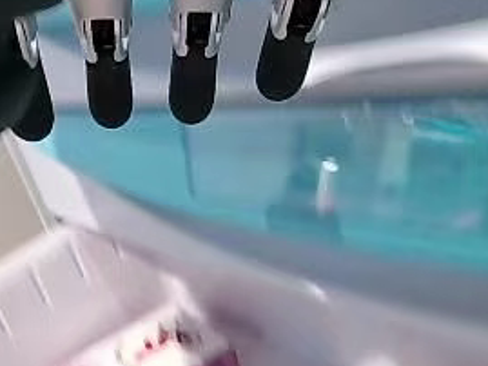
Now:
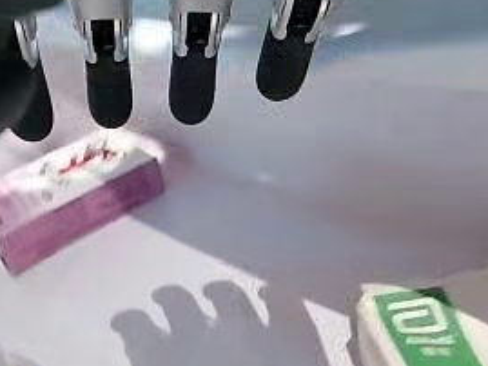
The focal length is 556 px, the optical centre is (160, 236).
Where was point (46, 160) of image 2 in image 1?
[120, 339]
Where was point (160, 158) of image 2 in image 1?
[232, 341]
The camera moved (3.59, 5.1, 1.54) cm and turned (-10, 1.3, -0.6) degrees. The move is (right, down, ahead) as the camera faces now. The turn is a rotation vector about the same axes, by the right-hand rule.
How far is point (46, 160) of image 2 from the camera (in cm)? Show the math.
Match in image 1: (120, 339)
Lens distortion: small
Corrected for the turn = (120, 339) rotated by (10, -1.3, 0.6) degrees = (107, 240)
Shift in y = 240 − 160 = 80 px
Pixels from centre = 240 − 236 = 4 px
Depth = (focal length × move down − pixels from centre × move ahead) / shift = (556 × 5.1 − 4 × 1.54) / 80 = (2835.6 − 6.16) / 80 = 2829.44 / 80 = 35.4 cm
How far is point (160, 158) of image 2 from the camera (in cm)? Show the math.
Match in image 1: (232, 341)
Lens distortion: small
Corrected for the turn = (232, 341) rotated by (10, -1.3, 0.6) degrees = (217, 243)
Shift in y = 243 − 158 = 85 px
Pixels from centre = 243 − 236 = 7 px
Depth = (focal length × move down − pixels from centre × move ahead) / shift = (556 × 5.1 − 7 × 1.54) / 85 = (2835.6 − 10.78) / 85 = 2824.82 / 85 = 33.2 cm
